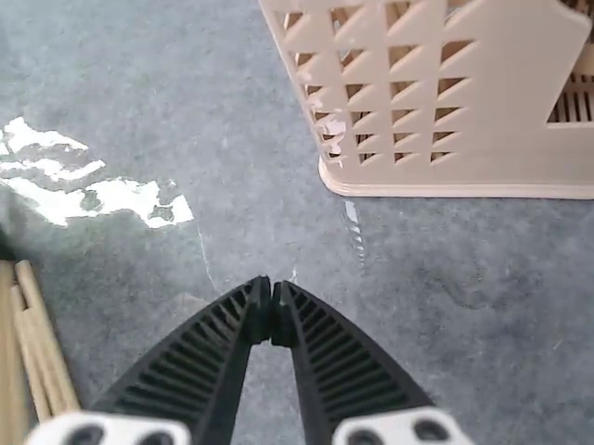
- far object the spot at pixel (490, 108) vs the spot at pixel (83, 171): spot at pixel (83, 171)
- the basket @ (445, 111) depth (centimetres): 15.2
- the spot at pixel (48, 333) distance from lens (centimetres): 23.2
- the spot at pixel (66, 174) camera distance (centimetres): 27.4
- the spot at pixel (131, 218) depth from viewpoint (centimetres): 24.9
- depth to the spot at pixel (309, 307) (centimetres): 11.8
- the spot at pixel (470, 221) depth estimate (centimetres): 20.1
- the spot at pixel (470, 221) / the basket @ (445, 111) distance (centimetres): 6.9
